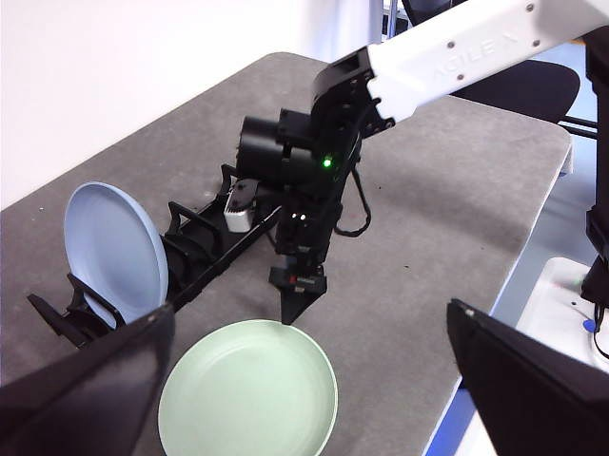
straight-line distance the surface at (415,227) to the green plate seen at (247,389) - 36.3 centimeters
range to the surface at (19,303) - 62.4 centimeters
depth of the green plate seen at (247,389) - 51.7 centimeters
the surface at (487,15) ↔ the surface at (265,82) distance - 80.6 centimeters
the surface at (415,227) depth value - 70.1 centimeters
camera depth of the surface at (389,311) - 59.1 centimeters
